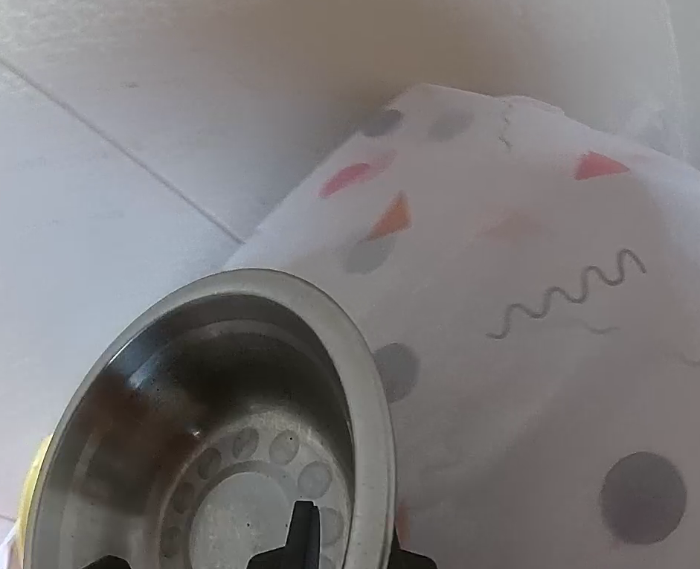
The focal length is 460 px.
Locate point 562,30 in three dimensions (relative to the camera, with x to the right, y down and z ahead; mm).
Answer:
(210, -274, 381)

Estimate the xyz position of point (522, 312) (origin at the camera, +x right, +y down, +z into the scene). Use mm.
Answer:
(65, 8, 166)

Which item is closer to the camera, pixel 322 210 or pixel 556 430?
pixel 556 430

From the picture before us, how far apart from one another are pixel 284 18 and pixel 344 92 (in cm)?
7.5

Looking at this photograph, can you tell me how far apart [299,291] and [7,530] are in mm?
460

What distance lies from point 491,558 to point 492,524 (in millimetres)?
12

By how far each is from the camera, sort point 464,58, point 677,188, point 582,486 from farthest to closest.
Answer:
point 464,58 → point 677,188 → point 582,486

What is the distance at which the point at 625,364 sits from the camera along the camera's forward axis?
0.13m

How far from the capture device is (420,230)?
21.9 centimetres

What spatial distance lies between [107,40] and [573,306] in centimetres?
29.7

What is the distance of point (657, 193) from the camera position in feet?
0.52

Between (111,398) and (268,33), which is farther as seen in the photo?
(268,33)

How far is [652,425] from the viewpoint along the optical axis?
119mm

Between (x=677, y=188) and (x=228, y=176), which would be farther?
(x=228, y=176)

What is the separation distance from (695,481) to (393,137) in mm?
245

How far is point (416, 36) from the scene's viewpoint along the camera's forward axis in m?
0.33

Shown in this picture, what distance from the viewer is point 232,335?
153 millimetres

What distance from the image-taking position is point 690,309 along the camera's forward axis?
5.10 inches

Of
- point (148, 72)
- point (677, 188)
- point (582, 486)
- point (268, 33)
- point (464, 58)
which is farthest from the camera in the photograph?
point (464, 58)

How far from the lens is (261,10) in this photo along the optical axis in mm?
273

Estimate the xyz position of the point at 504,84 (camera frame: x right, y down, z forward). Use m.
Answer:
(0.141, -0.194, 0.384)

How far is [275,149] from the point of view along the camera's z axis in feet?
1.07

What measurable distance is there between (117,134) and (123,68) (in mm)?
47
